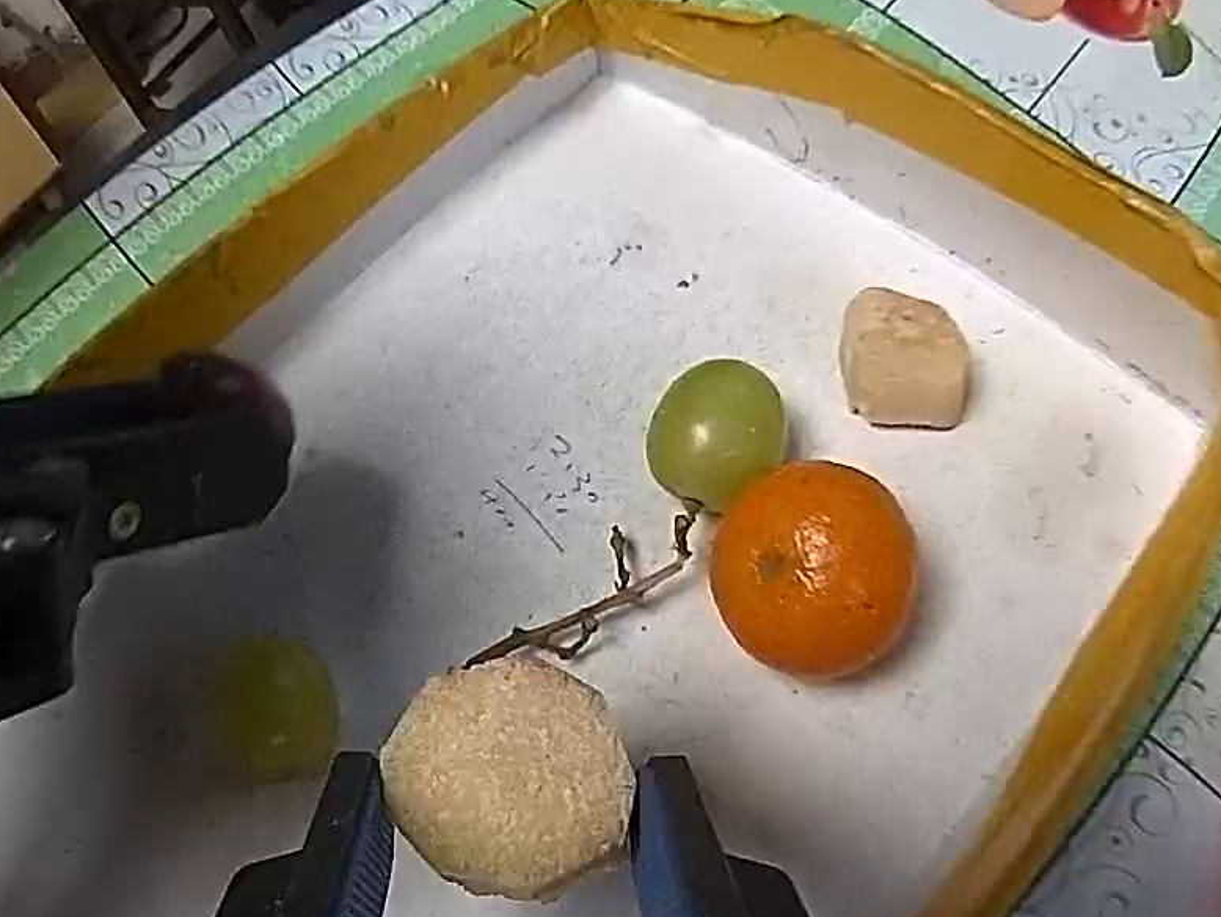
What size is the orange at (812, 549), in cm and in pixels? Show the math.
True span ≈ 3.5 cm
Edges: (812, 460), (812, 677)
Span in the image = 677 − 460 = 217 px
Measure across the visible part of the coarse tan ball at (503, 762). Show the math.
True span ≈ 3.0 cm
Edges: (480, 666), (537, 898)
Span in the image = √((537 − 480)² + (898 − 666)²) = 239 px
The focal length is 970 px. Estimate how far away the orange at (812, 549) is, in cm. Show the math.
Distance = focal length × true span ÷ span in the image = 970 × 3.5 ÷ 217 = 15.6 cm
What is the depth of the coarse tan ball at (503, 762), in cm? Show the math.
Distance = focal length × true span ÷ span in the image = 970 × 3.0 ÷ 239 = 12.2 cm
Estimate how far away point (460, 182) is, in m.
0.23
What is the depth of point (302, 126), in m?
0.25
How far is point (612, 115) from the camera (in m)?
0.24
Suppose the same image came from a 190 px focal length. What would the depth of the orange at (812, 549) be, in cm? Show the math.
Distance = focal length × true span ÷ span in the image = 190 × 3.5 ÷ 217 = 3.1 cm
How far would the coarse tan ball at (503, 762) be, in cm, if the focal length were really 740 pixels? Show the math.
Distance = focal length × true span ÷ span in the image = 740 × 3.0 ÷ 239 = 9.3 cm
